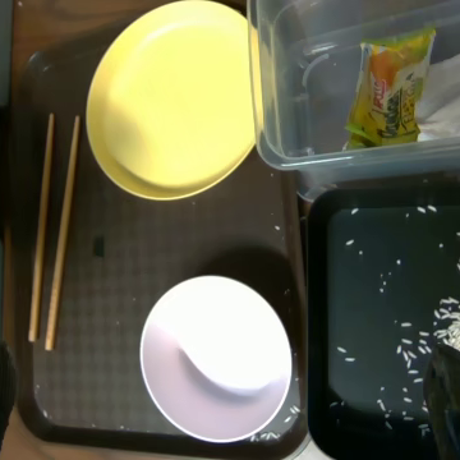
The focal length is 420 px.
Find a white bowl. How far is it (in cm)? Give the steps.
Position in the image: (216, 357)
Opposite edges: (141, 359), (290, 359)
Apparent size = 290 - 141 = 149 px
Real size: about 12.0 cm
Distance from the camera = focal length * real size / apparent size = 420 * 12.0 / 149 = 33.8 cm
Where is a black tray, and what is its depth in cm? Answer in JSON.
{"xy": [355, 312], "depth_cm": 31.6}
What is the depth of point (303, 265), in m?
0.33
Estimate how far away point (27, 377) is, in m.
0.42
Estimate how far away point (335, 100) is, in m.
0.34
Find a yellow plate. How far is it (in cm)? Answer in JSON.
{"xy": [169, 115], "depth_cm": 39.1}
